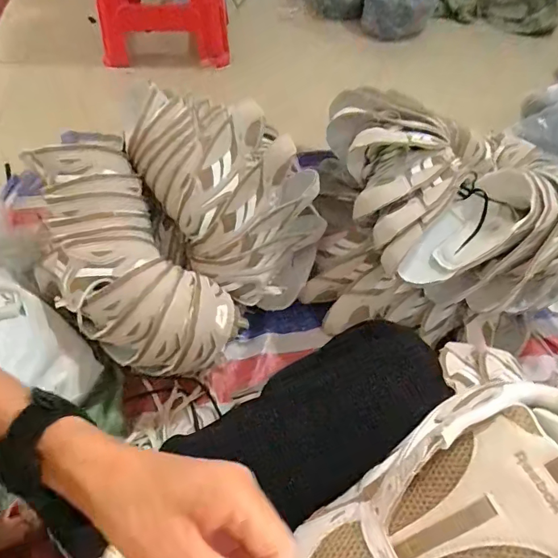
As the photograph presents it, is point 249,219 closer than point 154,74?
Yes

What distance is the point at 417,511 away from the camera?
267mm

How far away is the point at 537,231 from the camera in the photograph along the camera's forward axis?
0.63 metres

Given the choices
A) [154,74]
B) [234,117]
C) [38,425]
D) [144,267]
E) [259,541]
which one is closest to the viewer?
[259,541]

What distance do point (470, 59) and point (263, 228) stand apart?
145.9 cm

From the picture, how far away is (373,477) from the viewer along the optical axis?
31.1 centimetres

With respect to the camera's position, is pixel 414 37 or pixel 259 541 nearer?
pixel 259 541

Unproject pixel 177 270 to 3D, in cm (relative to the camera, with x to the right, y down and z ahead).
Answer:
(-15.8, -1.4, 67.2)

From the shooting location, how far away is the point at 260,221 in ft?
2.26

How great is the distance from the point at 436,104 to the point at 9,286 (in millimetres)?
1715

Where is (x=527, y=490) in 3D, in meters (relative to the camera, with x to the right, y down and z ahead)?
(0.142, 0.122, 0.249)

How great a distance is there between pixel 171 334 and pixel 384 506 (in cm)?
42.7

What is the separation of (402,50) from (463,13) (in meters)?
0.23

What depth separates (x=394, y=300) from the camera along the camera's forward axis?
75.6 cm

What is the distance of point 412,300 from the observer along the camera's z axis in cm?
73.7

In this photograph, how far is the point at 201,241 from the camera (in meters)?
0.70

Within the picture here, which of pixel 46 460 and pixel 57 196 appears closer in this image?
pixel 46 460

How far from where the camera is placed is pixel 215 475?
0.21 metres

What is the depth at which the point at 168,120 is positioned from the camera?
2.393 feet

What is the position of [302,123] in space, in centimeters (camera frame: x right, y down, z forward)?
(9.2, -60.8, 169.6)

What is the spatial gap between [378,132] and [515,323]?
0.42 m

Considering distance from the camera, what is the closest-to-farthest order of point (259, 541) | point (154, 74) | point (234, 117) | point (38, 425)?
point (259, 541)
point (38, 425)
point (234, 117)
point (154, 74)

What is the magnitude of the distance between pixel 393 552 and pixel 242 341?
55.7cm
